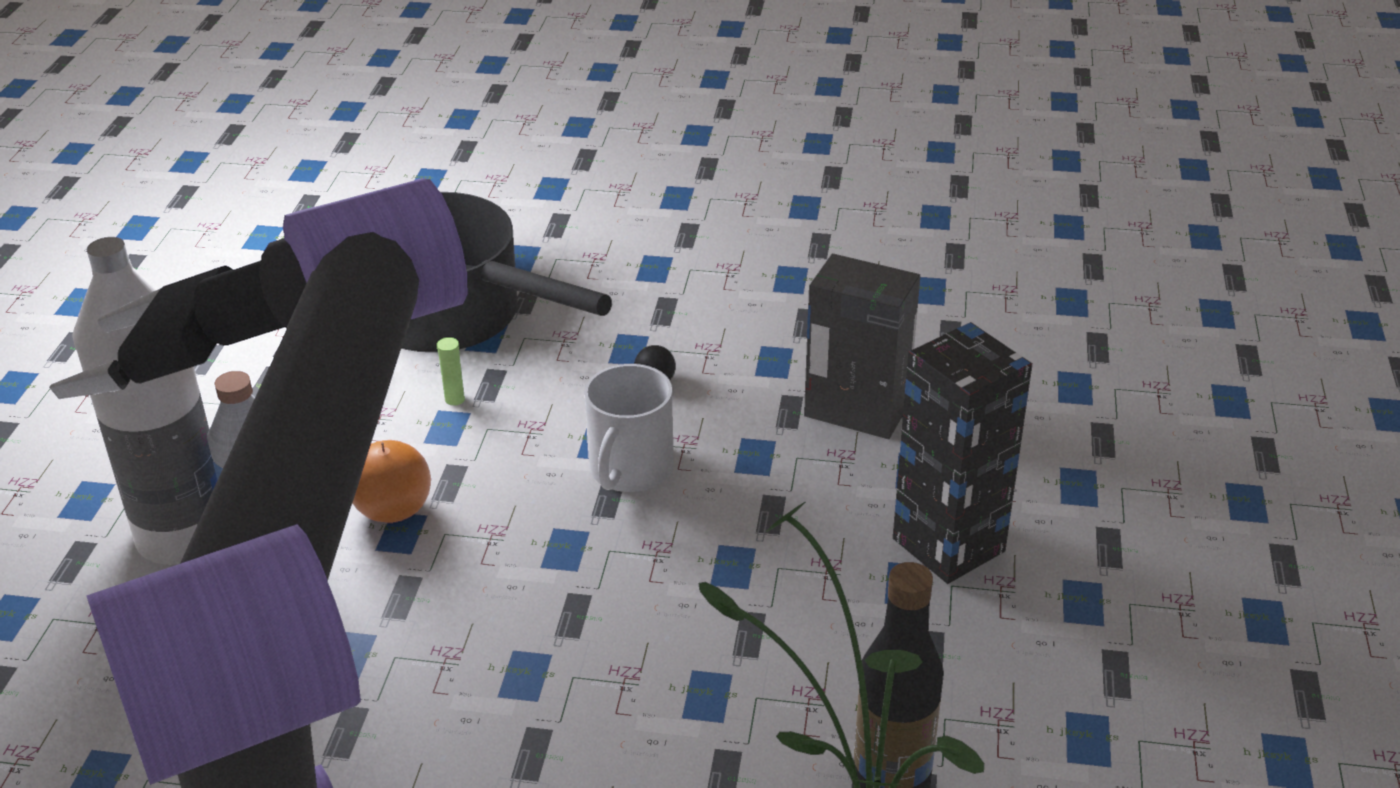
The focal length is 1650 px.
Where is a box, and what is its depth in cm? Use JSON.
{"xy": [959, 450], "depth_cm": 136.1}
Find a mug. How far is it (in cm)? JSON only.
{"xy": [633, 438], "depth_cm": 151.4}
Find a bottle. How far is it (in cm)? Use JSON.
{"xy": [146, 420], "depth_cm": 138.1}
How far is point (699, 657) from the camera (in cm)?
138.7
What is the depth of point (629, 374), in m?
1.566
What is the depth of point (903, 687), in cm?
116.4
